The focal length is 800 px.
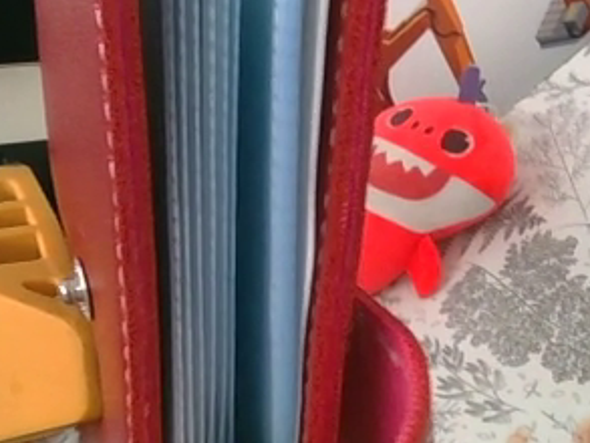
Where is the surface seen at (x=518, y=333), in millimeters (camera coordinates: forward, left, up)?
(511, -146, -73)

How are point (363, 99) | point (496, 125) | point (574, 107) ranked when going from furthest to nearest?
point (574, 107) → point (496, 125) → point (363, 99)

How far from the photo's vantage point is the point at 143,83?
0.075 meters

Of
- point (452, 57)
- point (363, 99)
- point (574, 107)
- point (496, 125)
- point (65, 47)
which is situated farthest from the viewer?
point (452, 57)

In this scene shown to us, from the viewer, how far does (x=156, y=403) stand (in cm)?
8.5

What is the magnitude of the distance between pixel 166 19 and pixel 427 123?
531 millimetres

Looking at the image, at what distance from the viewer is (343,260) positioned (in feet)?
0.250

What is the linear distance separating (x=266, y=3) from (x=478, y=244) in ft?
1.802

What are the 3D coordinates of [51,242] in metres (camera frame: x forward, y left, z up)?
(0.139, 0.042, -0.004)

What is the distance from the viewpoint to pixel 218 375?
0.084 meters

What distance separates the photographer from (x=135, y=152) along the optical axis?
7.6cm

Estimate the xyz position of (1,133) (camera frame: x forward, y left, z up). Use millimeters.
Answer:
(187, 68, 20)

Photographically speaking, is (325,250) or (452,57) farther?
(452,57)

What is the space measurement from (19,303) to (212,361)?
0.053 metres

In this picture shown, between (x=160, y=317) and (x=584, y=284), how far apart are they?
46.9 cm

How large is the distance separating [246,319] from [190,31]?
29 millimetres

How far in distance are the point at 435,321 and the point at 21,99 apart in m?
0.427

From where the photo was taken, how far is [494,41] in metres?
0.774

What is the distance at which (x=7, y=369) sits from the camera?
0.415ft

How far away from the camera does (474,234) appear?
0.611 metres

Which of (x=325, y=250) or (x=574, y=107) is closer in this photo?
(x=325, y=250)

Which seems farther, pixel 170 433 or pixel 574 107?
pixel 574 107

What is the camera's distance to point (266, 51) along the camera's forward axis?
0.234 ft
